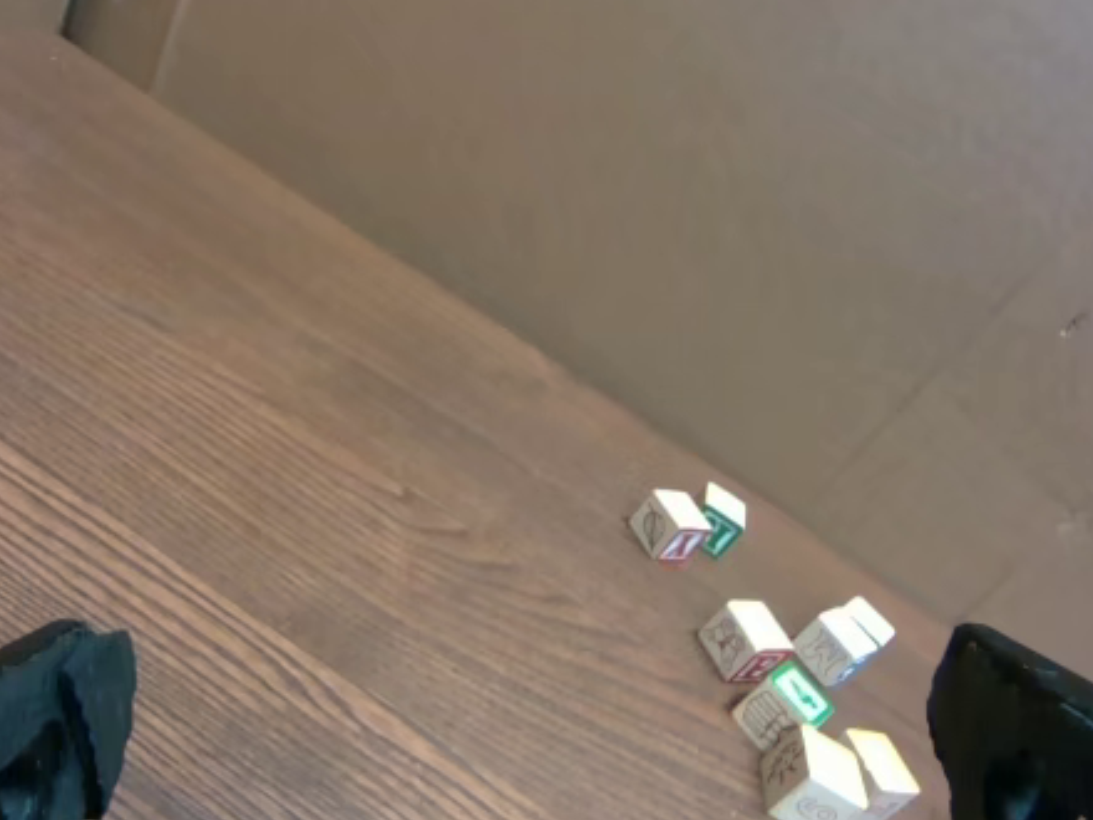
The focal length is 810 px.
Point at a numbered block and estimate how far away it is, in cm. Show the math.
Pixel: (833, 781)
Opposite edges: (764, 789), (859, 768)
Size in pixels = sqrt((859 - 764)**2 + (789 - 768)**2) = 97 px
Physical size ~ 4.2 cm
Distance = focal length * physical size / size in pixels = 810 * 4.2 / 97 = 35.1 cm
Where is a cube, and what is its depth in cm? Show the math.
Pixel: (743, 639)
Opposite edges: (716, 663), (774, 620)
Size in pixels = sqrt((774 - 716)**2 + (663 - 620)**2) = 72 px
Physical size ~ 3.8 cm
Distance = focal length * physical size / size in pixels = 810 * 3.8 / 72 = 42.8 cm
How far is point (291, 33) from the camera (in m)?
0.645
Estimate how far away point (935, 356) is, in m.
0.566
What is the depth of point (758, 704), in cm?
39.0
